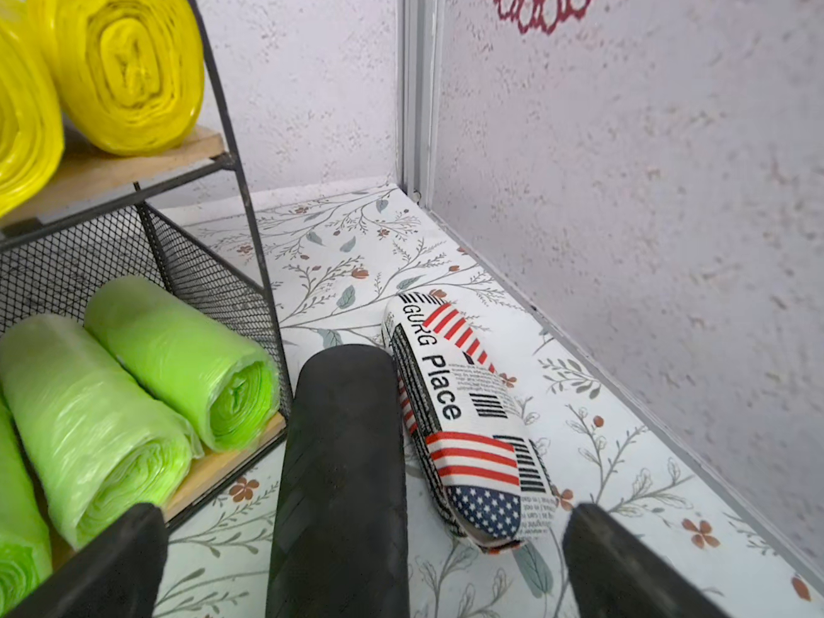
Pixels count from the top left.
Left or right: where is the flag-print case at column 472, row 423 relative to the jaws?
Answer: Right.
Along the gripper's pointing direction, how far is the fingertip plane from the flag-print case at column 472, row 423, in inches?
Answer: About 4.1 in.
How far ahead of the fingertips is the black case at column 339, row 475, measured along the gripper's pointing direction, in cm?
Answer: About 7.4 cm.
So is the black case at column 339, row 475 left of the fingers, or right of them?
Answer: Left.
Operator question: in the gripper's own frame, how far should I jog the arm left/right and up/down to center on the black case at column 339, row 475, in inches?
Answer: Left 0.5 in / down 2.7 in.
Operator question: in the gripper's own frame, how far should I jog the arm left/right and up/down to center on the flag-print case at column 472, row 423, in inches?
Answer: Right 2.1 in / down 2.6 in.
